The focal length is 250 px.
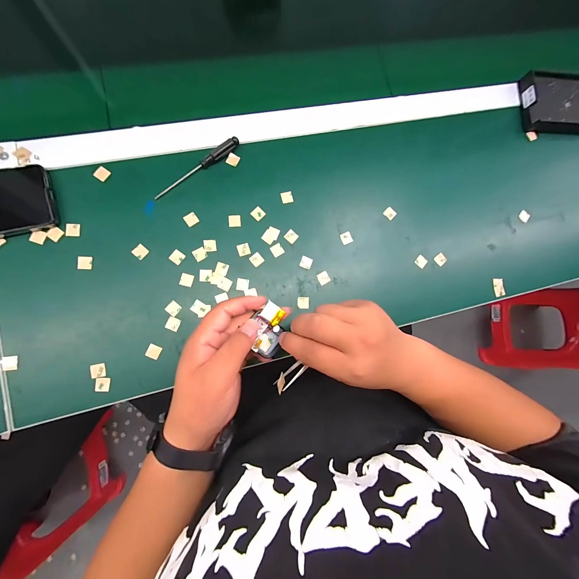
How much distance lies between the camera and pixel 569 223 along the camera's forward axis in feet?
1.323

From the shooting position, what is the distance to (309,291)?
33.8 cm

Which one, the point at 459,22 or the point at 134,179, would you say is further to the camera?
the point at 459,22

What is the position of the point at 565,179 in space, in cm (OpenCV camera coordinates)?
(45.2, -18.0, 40.6)

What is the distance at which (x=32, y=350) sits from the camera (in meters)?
0.290

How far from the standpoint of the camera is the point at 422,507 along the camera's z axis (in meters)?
0.176

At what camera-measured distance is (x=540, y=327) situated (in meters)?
1.280

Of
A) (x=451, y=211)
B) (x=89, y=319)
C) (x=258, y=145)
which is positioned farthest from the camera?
(x=451, y=211)

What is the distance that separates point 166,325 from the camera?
30.9cm

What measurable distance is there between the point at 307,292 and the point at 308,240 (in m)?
0.072

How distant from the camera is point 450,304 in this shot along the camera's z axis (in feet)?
1.197

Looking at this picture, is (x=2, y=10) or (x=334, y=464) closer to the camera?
(x=334, y=464)

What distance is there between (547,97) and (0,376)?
86.4cm

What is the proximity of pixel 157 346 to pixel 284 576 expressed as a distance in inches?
9.69

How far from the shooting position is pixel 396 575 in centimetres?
14.3

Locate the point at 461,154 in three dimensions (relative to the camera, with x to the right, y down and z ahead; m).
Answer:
(0.276, -0.216, 0.399)

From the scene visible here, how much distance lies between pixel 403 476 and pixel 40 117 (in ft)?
2.328

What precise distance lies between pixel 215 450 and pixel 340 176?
1.220 feet

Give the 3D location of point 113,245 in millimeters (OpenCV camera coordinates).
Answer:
(-222, -55, 314)

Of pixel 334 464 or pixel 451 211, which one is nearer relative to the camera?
pixel 334 464

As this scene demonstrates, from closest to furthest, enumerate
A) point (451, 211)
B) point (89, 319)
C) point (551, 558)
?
1. point (551, 558)
2. point (89, 319)
3. point (451, 211)

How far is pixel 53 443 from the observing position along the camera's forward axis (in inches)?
22.02

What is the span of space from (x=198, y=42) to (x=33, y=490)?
1.309m
